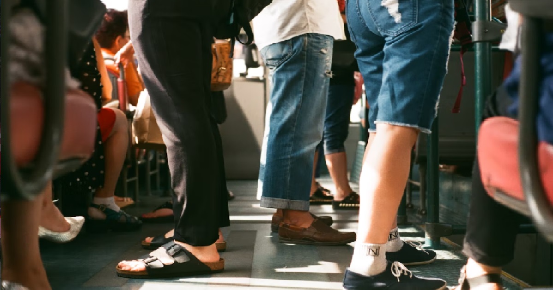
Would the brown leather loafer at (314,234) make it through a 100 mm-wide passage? yes
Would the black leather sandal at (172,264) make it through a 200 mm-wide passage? yes
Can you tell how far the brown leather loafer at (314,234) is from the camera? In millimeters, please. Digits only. 2635
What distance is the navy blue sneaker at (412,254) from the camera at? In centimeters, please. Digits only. 232.9
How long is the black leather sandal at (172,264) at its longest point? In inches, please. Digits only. 11.0
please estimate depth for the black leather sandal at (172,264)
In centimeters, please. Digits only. 220.9
